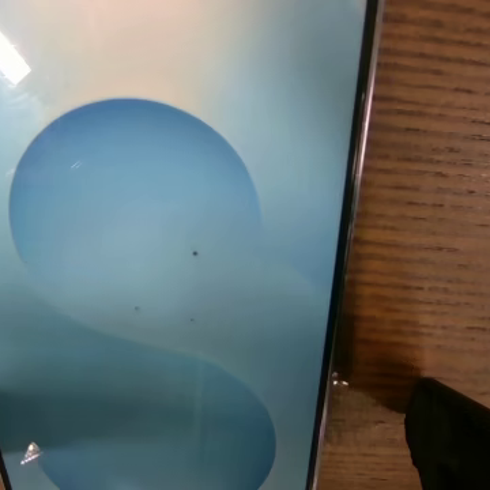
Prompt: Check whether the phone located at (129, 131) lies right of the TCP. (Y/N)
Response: N

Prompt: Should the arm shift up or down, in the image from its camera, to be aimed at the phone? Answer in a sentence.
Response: To point straight at the phone, the robot's hand shifts in its camera picture up.

